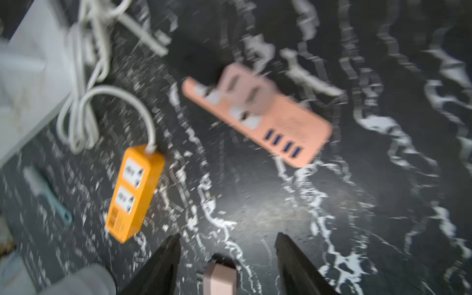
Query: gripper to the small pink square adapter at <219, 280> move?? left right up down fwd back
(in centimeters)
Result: That's 1.4cm left, 16.6cm down and 6.7cm forward.
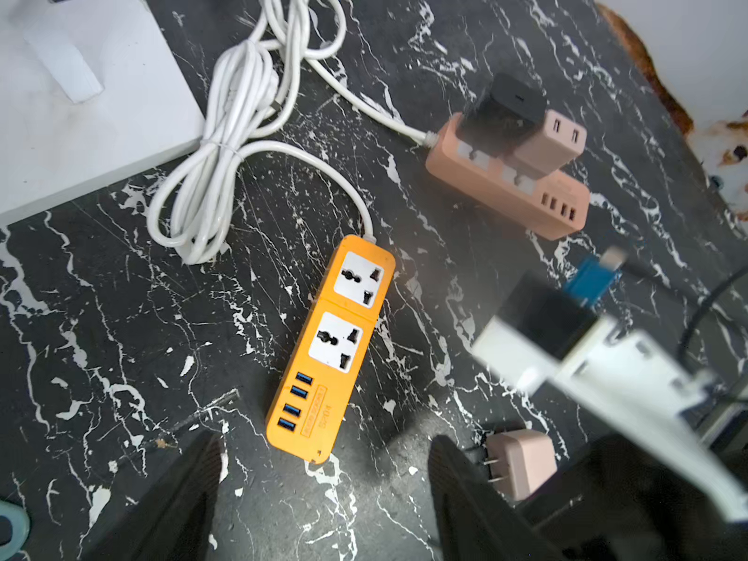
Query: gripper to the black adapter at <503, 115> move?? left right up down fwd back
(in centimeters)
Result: That's 13.9cm right, 8.2cm up and 21.3cm forward.
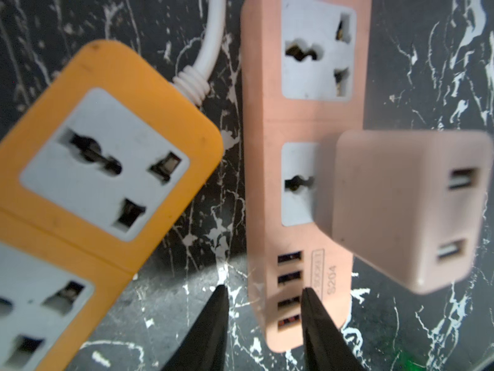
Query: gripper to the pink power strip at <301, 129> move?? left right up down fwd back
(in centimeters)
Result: That's 1.3cm right, 6.9cm up and 1.9cm forward.
